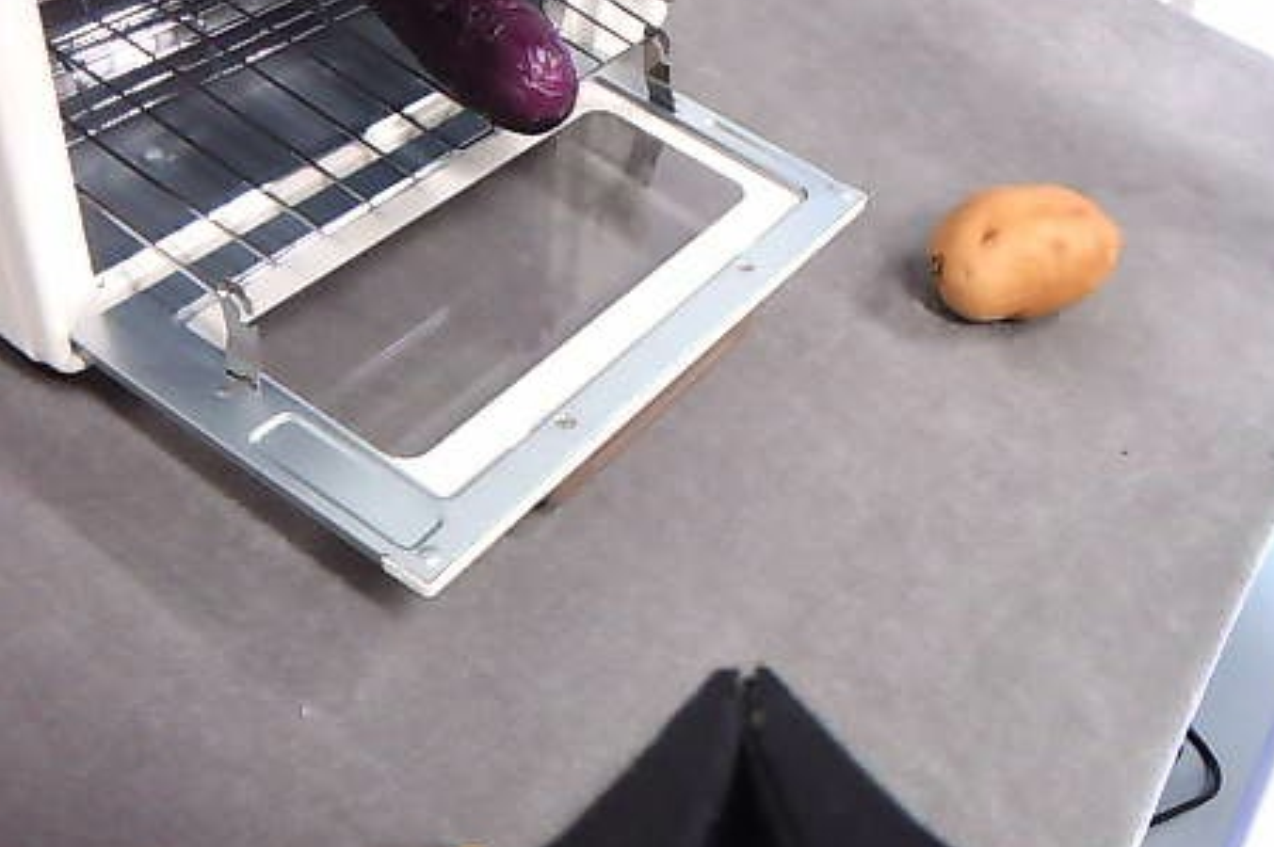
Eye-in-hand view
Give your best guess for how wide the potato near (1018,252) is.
6.1 centimeters.
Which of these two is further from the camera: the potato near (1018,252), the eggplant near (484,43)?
The potato.
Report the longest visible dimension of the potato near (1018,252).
8.8 centimeters.
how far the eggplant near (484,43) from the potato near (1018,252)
24.9 centimeters.
